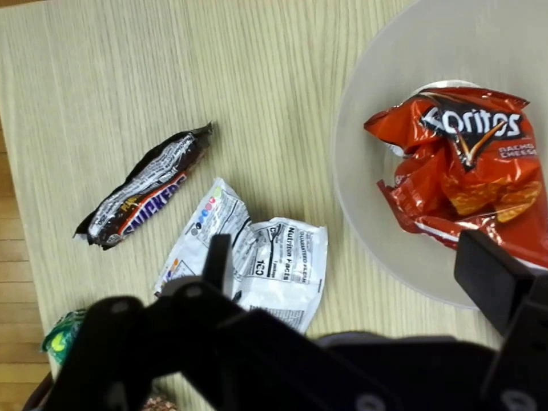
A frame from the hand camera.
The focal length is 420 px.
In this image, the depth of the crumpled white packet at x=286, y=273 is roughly 32 cm.
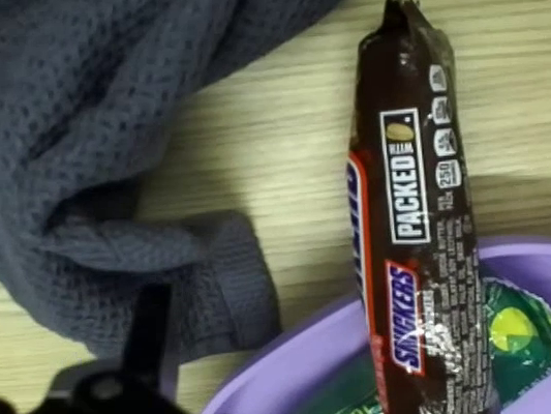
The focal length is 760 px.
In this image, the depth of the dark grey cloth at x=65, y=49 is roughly 19 cm.
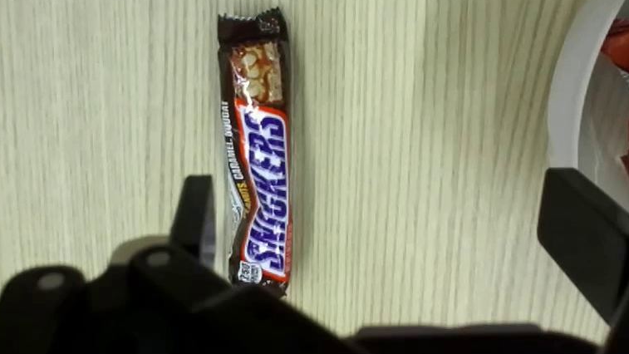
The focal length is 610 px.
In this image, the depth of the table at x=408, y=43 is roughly 29 cm.
